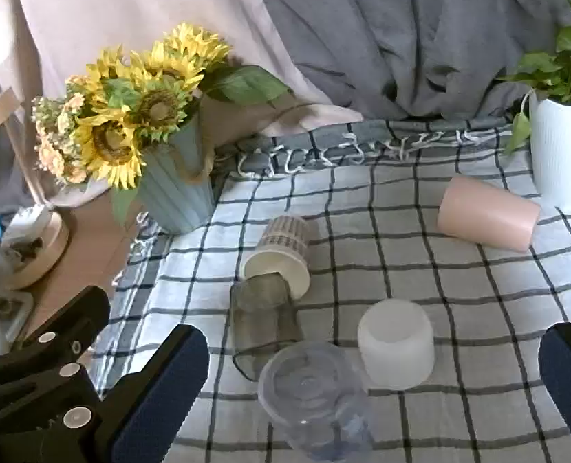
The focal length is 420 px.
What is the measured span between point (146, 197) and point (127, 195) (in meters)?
0.097

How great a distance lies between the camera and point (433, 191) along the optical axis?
1.759ft

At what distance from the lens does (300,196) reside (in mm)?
606

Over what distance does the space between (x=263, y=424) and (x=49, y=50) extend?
619 mm

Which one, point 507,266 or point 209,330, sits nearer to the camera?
point 507,266

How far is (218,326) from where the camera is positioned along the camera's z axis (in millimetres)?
460

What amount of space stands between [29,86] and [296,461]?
0.755 metres

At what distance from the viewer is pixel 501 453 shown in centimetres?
27.4

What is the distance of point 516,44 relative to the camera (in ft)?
1.685

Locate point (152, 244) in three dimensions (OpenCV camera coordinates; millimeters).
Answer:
(-199, 20, 609)

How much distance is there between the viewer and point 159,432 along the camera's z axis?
90 millimetres

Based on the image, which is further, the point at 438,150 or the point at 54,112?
the point at 438,150

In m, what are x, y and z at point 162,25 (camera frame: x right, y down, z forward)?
(-0.195, -0.298, 0.560)

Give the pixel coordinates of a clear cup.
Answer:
(319, 400)

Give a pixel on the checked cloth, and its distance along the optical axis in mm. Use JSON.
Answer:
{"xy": [505, 452], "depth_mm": 273}

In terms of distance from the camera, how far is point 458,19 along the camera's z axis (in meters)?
0.437

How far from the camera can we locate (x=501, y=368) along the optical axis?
0.330m

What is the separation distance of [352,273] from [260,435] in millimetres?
207

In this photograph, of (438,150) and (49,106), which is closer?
(49,106)

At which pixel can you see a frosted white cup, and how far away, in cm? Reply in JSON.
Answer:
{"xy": [395, 343], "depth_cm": 32.0}
